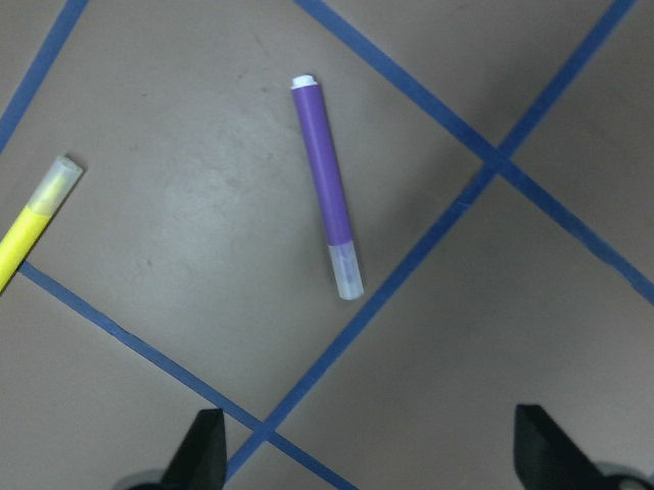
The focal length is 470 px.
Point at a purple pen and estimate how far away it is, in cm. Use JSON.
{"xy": [308, 94], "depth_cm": 25.7}
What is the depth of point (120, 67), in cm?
26.0
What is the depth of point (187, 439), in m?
0.125
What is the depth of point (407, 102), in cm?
26.1
